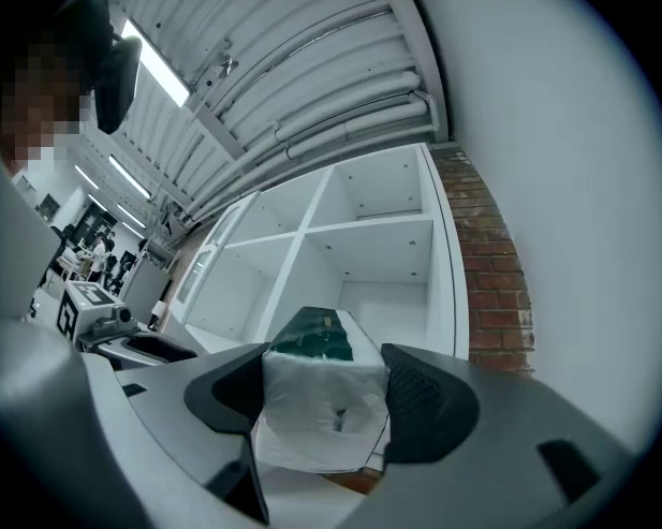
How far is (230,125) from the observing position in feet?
4.167

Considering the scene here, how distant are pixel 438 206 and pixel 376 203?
377mm

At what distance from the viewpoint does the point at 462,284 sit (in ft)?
0.562

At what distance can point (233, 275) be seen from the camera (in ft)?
1.989

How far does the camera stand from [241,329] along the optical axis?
625 millimetres

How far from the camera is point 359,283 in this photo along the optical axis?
1.658 ft

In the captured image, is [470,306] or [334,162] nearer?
[470,306]

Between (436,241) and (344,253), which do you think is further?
(344,253)

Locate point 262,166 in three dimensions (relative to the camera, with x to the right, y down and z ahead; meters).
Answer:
(-0.631, -0.901, 1.293)

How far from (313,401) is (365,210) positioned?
654mm

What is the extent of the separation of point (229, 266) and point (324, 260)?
42.7cm

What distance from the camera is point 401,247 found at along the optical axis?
31.7 centimetres

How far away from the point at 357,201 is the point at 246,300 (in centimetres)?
63.1

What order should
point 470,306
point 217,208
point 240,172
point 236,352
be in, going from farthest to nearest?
1. point 217,208
2. point 240,172
3. point 470,306
4. point 236,352

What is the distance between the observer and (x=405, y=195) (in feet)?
1.736

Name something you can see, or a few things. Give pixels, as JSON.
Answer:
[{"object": "pack", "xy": [317, 333]}]

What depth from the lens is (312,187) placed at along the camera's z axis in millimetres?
619

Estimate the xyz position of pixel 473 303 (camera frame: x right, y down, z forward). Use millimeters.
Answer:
(420, 114, 381)
